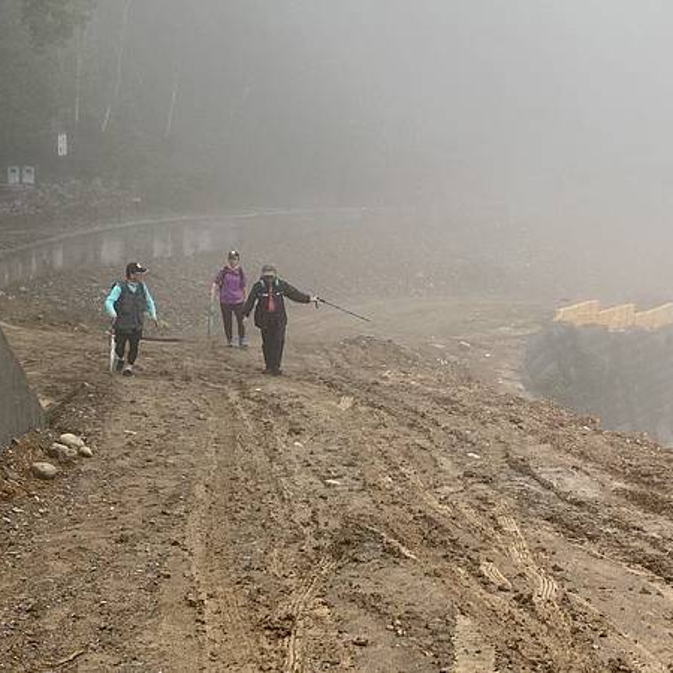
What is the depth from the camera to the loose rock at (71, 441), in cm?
813.3
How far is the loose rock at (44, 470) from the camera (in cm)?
732.4
